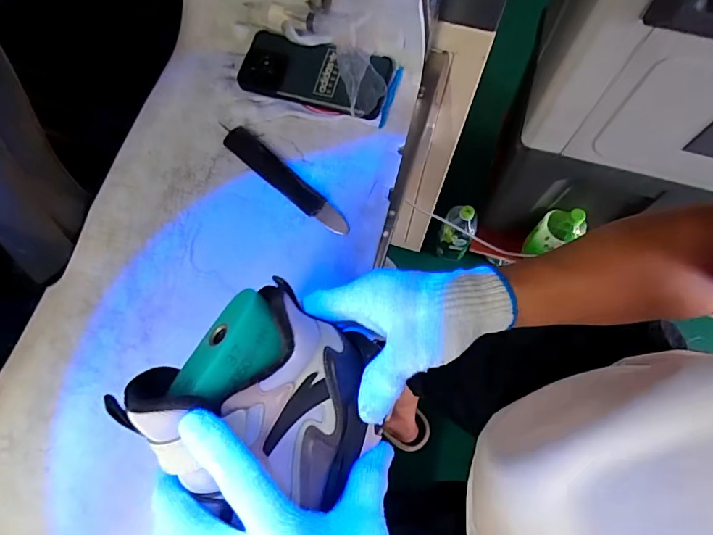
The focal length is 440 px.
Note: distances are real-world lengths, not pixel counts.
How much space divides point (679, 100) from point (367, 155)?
1.500 feet

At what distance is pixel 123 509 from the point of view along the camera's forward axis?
14.98 inches

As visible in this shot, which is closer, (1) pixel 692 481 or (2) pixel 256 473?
(1) pixel 692 481

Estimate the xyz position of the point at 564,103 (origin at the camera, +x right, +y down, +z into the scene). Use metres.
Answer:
(0.313, -0.248, 0.664)

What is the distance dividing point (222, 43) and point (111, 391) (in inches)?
16.55

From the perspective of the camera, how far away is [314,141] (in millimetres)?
495

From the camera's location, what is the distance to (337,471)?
0.31m

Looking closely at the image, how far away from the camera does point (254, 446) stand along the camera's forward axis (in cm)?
28.2

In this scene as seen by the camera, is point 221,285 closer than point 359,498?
No

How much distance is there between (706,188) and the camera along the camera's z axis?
73.7cm

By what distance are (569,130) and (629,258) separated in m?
0.41

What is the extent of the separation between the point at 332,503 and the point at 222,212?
0.978 ft

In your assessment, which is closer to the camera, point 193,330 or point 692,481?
point 692,481

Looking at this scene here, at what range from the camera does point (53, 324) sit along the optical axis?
0.42 metres

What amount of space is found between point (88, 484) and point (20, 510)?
2.07 inches

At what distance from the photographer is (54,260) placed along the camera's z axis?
0.43 meters

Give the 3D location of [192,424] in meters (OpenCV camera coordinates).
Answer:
(-0.093, 0.088, 0.252)

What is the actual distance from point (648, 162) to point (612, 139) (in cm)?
8.2

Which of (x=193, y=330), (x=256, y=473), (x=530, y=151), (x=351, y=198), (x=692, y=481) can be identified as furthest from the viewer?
(x=530, y=151)

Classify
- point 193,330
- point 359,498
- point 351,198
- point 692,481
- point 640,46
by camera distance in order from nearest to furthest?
point 692,481 → point 359,498 → point 193,330 → point 351,198 → point 640,46

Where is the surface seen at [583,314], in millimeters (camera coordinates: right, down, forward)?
(193, 40, 378)

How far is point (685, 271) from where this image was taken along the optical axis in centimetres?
37.0

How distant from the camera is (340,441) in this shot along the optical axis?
312 millimetres
